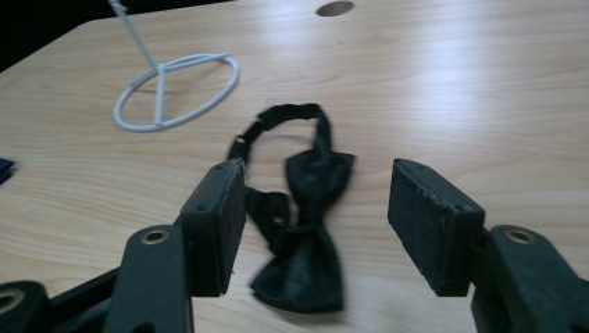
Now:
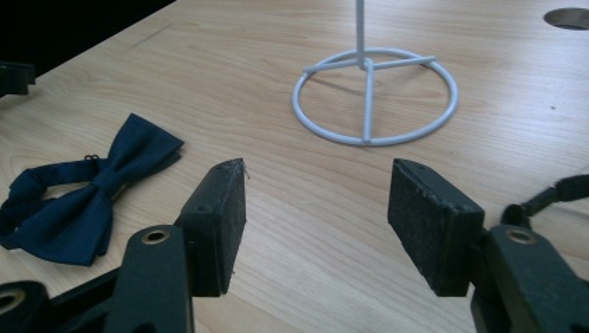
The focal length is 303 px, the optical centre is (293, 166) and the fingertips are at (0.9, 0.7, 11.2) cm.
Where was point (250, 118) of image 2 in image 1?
[79, 131]
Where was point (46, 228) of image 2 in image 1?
out of view
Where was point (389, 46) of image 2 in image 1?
[199, 52]
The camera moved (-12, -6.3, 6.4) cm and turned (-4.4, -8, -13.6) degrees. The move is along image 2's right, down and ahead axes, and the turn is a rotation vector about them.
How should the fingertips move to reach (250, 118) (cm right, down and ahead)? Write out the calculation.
In image 1: (79, 131)
Lens distortion: small
Corrected for the turn = (79, 131) rotated by (4.4, 8, 13.6) degrees = (149, 69)
Disparity in x = 149 − 250 = -101 px
Pixels from centre = 149 − 293 = -144 px
Depth = (focal length × move right − pixels from centre × move ahead) ÷ disparity = (303 × (-12) − (-144) × 6.4) ÷ (-101) = (-3636 − (-921.6)) ÷ (-101) = -2714.4 ÷ (-101) = 26.9 cm
Right of the camera = (x − centre x) × depth ÷ focal length = (250 − 293) × 26.9 ÷ 303 = -3.8 cm
Down from the camera = (y − centre y) × depth ÷ focal length = (118 − 166) × 26.9 ÷ 303 = -4.3 cm
Offset = (right, down, depth) − fingertips = (-3.8, -4.3, 26.9) − (0.9, 0.7, 11.2) = (-4.7, -5.0, 15.7) cm
Would the fingertips close on that exact spot? no
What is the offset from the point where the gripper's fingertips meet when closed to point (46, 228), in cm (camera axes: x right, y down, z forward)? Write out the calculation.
In image 1: out of view, so can't triangulate
Estimated depth ≈ 18.8 cm
Right of the camera ≈ -15.5 cm
Down from the camera ≈ 3.9 cm
Offset = (right, down, depth) − fingertips = (-15.5, 3.9, 18.8) − (0.9, 0.7, 11.2) = (-16.4, 3.2, 7.6) cm
Would the fingertips close on that exact spot? no
